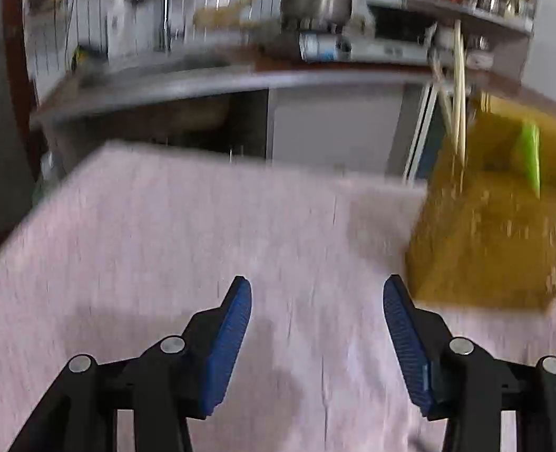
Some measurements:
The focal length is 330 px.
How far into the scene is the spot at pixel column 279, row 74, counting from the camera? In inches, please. about 30.3 in
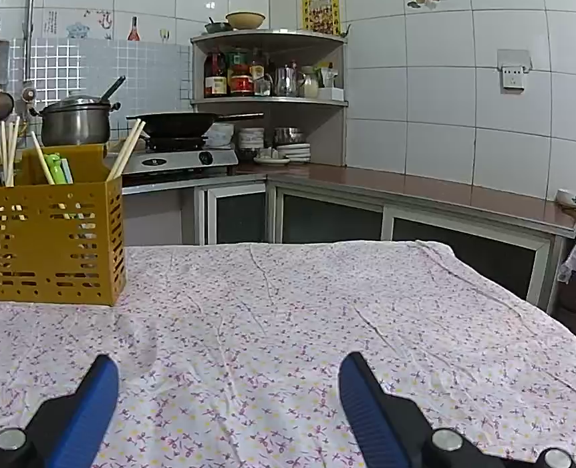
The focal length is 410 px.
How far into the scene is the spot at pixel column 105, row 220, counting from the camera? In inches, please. about 15.0 in
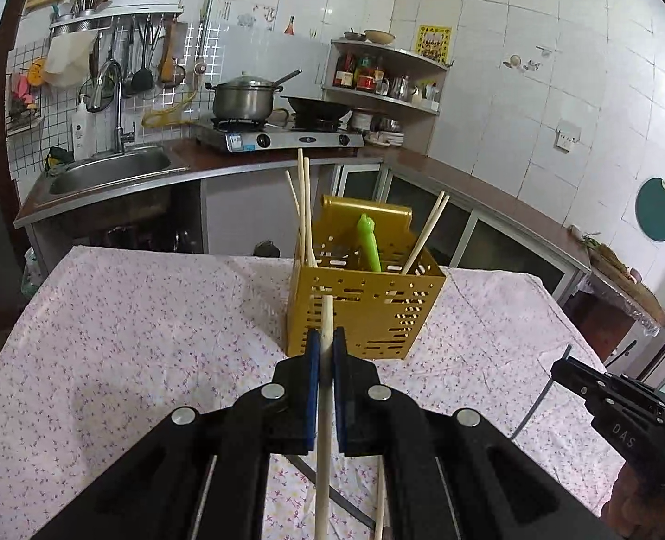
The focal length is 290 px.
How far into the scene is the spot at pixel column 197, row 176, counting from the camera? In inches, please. about 30.0 in
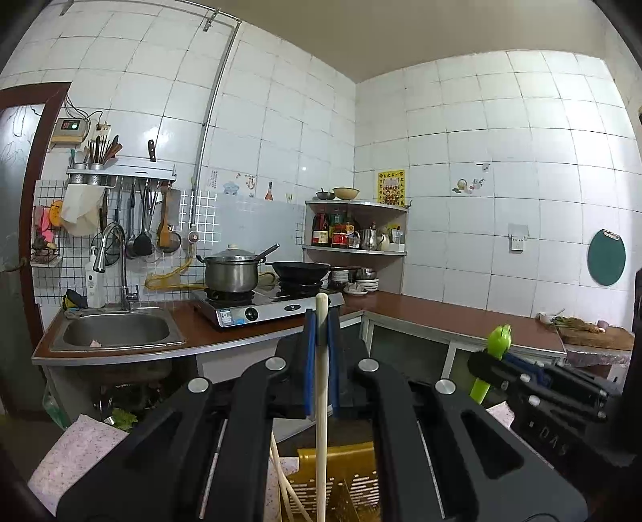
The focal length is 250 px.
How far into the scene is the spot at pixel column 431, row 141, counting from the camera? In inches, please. about 62.9 in
